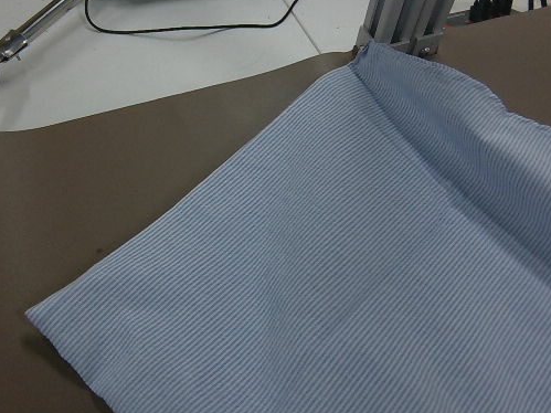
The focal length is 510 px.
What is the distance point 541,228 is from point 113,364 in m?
0.282

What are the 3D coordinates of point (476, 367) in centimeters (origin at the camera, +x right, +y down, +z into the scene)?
(11.4, 9.1, 29.7)

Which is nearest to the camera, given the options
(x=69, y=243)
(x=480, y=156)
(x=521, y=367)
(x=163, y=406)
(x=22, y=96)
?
(x=163, y=406)

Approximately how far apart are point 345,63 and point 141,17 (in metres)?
0.299

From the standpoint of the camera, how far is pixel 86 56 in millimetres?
566

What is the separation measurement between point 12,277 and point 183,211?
0.364 ft

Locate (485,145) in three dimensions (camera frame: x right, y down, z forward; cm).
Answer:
(14.8, -4.3, 36.4)

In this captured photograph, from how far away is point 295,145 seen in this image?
378mm

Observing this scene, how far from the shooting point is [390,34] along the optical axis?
1.351 feet

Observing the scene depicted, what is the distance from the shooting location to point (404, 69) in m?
0.386

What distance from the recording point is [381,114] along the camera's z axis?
400 millimetres

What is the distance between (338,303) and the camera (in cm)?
31.4

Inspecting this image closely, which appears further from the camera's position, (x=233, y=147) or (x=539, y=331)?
(x=233, y=147)

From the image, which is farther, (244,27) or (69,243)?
(244,27)

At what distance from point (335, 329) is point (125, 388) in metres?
0.122

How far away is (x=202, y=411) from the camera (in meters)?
0.275

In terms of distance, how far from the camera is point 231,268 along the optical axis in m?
0.323

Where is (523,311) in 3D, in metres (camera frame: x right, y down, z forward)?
(0.152, 0.064, 0.320)

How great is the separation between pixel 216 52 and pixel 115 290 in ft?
1.200

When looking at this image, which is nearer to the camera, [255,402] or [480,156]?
[255,402]

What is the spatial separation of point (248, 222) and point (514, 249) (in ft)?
0.582

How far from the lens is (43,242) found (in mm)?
325

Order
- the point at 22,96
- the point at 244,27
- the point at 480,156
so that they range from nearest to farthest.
1. the point at 480,156
2. the point at 22,96
3. the point at 244,27
